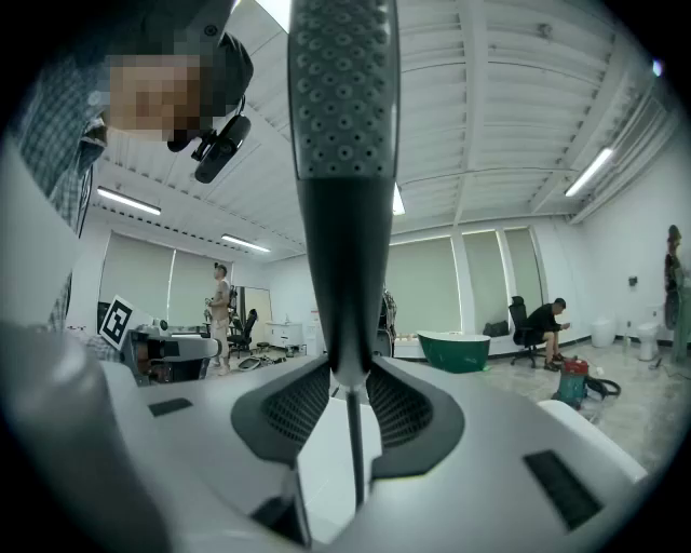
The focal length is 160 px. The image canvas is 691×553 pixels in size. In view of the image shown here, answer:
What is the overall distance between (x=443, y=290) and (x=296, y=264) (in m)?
3.931

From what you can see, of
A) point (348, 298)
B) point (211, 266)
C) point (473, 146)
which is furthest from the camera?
point (211, 266)

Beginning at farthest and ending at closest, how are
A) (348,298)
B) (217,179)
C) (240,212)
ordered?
1. (240,212)
2. (217,179)
3. (348,298)

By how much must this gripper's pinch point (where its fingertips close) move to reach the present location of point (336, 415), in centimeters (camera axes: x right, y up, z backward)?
(-6.5, -75.0, -65.7)

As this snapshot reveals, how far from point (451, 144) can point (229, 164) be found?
9.304 ft

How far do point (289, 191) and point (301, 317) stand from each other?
322.6 centimetres

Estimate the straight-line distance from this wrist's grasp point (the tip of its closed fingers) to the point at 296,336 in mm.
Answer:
4485

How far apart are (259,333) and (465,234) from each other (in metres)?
5.782

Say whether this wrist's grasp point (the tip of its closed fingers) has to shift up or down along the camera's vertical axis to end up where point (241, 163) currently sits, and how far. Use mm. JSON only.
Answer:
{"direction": "up", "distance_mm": 1506}

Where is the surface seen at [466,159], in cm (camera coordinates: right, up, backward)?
(146.1, 143.6, -149.5)

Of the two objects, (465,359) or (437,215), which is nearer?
(465,359)

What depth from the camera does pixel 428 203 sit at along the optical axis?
8.865 feet

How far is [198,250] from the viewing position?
360.5 centimetres

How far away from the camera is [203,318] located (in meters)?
3.483

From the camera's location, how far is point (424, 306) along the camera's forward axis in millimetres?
3267

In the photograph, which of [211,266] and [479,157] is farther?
[211,266]

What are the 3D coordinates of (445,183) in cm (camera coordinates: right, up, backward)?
(151.7, 145.1, -214.2)

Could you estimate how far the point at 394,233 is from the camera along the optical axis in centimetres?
346.7

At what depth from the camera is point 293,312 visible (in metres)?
4.502

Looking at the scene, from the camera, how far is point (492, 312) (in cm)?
253.1

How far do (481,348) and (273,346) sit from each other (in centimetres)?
483.4

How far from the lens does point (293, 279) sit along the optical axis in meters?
4.683

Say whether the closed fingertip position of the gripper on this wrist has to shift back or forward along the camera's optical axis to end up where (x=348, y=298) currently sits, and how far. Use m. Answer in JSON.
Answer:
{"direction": "back", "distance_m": 0.029}

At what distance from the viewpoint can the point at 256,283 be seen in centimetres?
483.7

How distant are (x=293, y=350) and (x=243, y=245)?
334.3cm

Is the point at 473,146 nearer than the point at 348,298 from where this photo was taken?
No

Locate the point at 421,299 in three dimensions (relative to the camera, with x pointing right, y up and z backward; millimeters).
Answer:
(1567, -527, -3318)
